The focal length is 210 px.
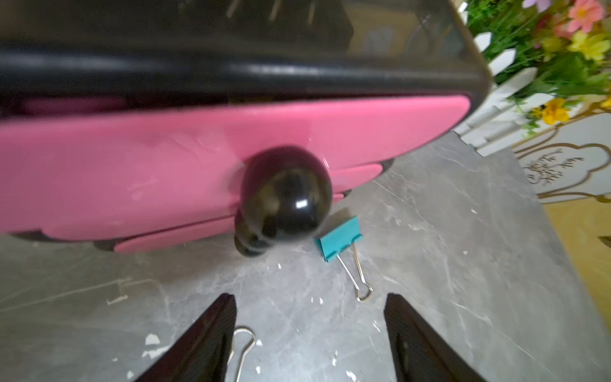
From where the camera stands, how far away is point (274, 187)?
0.193ft

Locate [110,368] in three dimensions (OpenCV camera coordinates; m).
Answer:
(-0.140, 0.122, 0.151)

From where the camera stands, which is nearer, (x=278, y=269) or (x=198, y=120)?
(x=198, y=120)

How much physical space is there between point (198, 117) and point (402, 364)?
10.3 centimetres

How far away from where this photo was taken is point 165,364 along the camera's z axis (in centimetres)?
6.2

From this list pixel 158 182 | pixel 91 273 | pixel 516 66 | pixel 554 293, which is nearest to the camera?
pixel 158 182

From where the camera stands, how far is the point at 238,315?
0.607 feet

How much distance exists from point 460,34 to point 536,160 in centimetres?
53.2

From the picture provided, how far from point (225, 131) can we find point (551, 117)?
0.41 m

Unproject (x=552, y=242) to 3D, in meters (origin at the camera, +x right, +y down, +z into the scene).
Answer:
(0.420, 0.092, 0.363)

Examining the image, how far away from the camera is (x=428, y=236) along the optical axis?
27.9cm

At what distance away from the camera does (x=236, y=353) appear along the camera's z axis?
0.18 metres

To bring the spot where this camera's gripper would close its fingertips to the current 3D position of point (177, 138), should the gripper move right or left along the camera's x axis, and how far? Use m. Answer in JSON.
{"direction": "left", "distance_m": 0.030}

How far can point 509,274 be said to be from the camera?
306 millimetres

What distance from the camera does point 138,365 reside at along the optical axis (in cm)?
15.6

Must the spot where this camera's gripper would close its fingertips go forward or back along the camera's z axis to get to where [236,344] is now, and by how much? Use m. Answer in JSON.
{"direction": "forward", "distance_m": 0.083}

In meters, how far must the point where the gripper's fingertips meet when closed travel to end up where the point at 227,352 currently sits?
0.04

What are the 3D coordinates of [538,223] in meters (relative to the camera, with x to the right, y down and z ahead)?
(0.402, 0.062, 0.367)

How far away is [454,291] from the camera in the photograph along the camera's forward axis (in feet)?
0.87

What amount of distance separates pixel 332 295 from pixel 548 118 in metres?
0.35

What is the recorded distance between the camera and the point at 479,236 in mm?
311

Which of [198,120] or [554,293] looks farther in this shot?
[554,293]

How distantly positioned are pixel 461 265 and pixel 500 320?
80 mm

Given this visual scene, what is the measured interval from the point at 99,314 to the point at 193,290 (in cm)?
6.3

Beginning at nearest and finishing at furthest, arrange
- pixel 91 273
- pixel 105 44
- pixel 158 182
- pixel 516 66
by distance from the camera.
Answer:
pixel 105 44 < pixel 158 182 < pixel 91 273 < pixel 516 66

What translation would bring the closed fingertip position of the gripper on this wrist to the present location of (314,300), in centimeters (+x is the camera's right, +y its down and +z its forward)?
(0.8, 5.6, 11.4)
